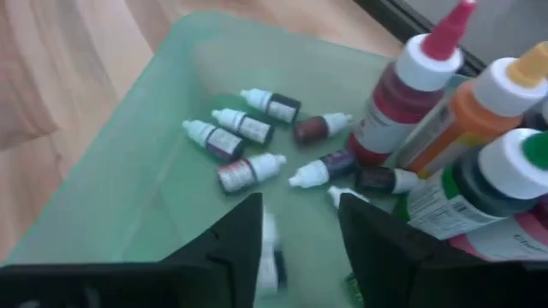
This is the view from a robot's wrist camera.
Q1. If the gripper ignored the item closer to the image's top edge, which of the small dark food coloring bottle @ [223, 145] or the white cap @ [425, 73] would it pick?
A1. The small dark food coloring bottle

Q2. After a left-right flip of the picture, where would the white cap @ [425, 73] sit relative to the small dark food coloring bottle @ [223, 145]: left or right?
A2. Left

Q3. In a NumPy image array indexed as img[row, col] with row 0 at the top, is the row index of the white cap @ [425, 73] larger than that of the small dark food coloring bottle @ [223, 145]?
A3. No

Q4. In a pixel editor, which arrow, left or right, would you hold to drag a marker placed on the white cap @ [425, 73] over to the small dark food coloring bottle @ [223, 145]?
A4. Left

